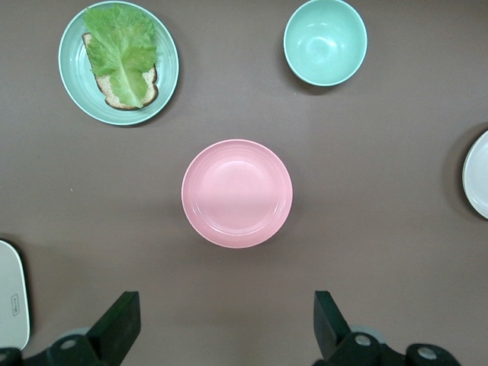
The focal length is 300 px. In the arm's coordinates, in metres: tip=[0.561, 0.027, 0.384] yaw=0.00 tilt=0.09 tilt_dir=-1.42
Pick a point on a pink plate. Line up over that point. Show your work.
Pink plate: pixel (237, 193)
Spot straight below the gripper: (238, 183)
Gap right in the picture: about -0.002 m
Gap up in the picture: about -0.017 m
Picture right, in the arm's axes = (cos(yaw), sin(yaw)) = (cos(0.00), sin(0.00)) = (1.000, 0.000)
Picture up, in the arm's axes = (-sin(yaw), cos(yaw)) = (0.000, 1.000)
Move = gap right * picture right + gap up * picture up = -0.002 * (1.000, 0.000) + (-0.017) * (0.000, 1.000) = (-0.002, -0.017) m
New position = tip + move = (0.561, 0.027) + (-0.002, -0.017) = (0.559, 0.010) m
Distance to move = sqrt((-0.002)^2 + (-0.017)^2) = 0.017 m
Lined up before moving (within 0.02 m)? 0.017 < 0.02, so yes
